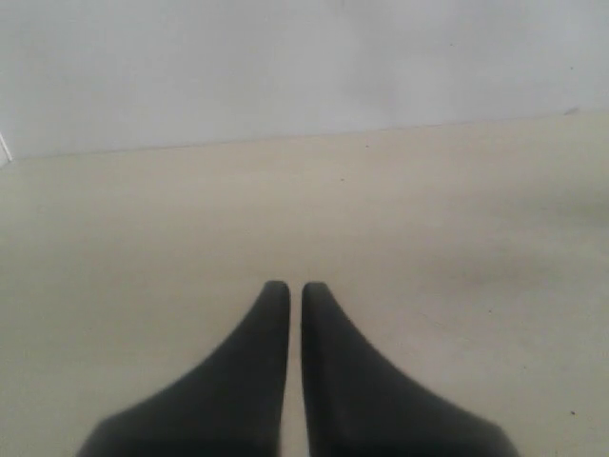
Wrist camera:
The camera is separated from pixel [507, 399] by 30.2 cm.
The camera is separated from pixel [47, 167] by 68.5 cm.
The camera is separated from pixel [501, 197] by 50.7 cm.
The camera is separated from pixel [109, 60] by 63.3 cm.
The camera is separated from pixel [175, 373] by 34.4 cm.
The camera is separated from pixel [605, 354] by 32.5 cm.
